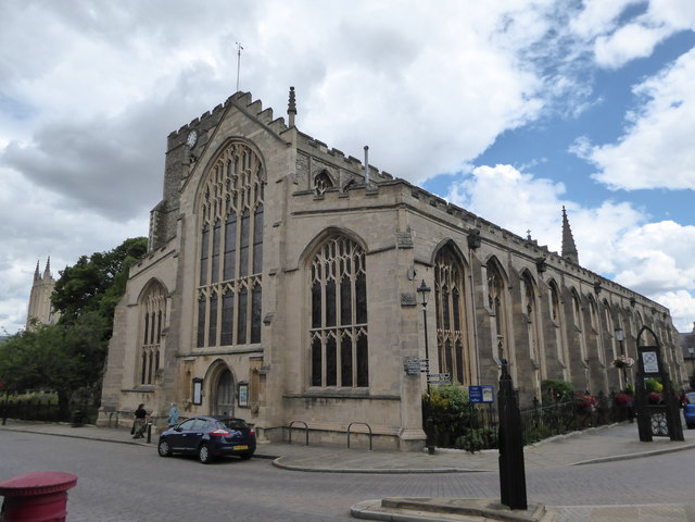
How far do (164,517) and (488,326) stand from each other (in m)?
15.6

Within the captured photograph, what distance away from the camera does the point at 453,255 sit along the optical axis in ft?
70.1

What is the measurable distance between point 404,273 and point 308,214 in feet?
16.5

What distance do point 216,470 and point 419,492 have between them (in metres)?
6.09

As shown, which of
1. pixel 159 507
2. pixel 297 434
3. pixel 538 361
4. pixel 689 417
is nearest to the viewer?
pixel 159 507

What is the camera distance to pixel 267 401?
59.9 ft

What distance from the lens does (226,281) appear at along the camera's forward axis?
22.7m

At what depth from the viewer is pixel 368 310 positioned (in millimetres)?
17516

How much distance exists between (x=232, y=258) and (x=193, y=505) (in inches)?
590

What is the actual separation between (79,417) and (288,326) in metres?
15.5

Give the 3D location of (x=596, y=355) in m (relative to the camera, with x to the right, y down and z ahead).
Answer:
(15.88, 5.99, 31.84)

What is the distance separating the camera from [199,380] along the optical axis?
72.0 feet

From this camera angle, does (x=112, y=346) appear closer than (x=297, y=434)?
No

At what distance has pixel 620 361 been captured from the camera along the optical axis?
29016 mm

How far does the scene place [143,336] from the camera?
2694 centimetres

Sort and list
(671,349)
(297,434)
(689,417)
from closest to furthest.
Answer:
1. (297,434)
2. (689,417)
3. (671,349)

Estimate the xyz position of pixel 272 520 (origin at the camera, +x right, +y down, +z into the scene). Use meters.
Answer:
(-1.15, 3.94, 7.60)

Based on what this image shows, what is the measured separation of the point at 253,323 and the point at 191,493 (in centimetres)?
1115

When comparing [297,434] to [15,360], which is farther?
[15,360]

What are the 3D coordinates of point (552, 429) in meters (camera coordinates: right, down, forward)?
(7.64, 6.26, 18.66)

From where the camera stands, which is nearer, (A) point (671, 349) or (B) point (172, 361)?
(B) point (172, 361)

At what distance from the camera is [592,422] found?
21734 millimetres

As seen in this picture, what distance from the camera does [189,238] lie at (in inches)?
978
